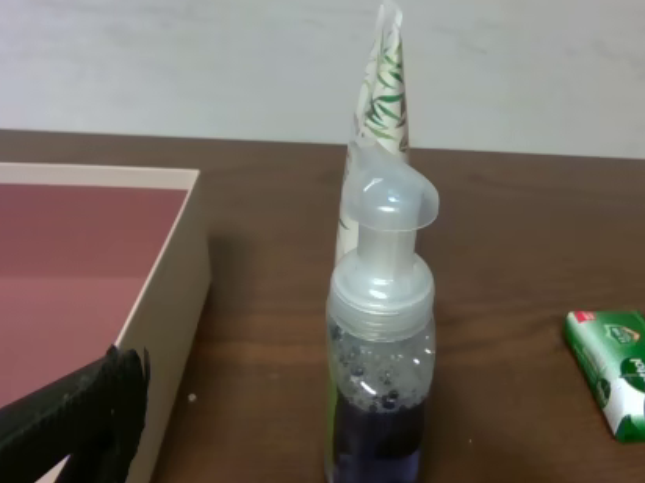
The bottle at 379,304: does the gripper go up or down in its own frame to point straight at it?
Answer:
down
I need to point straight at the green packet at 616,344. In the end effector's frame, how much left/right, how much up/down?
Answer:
right 0.138 m; down 0.138 m
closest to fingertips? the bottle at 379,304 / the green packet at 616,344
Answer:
the bottle
